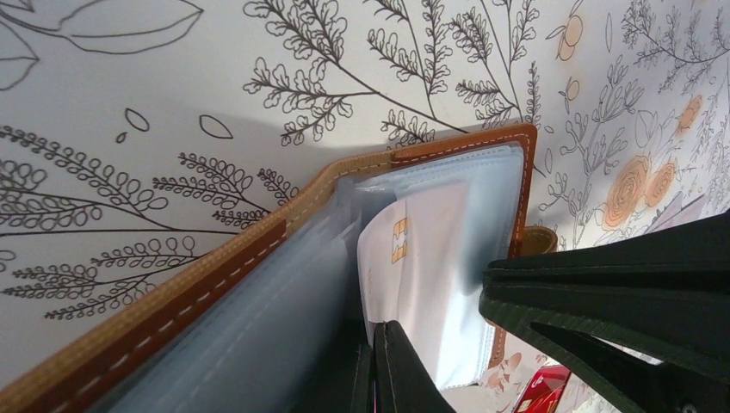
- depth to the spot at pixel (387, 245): 102 mm
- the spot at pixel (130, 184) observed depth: 68 mm
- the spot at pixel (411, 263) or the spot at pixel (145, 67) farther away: The spot at pixel (411, 263)
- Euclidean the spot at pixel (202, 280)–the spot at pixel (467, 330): 105 mm
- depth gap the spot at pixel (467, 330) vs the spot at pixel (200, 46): 78 mm
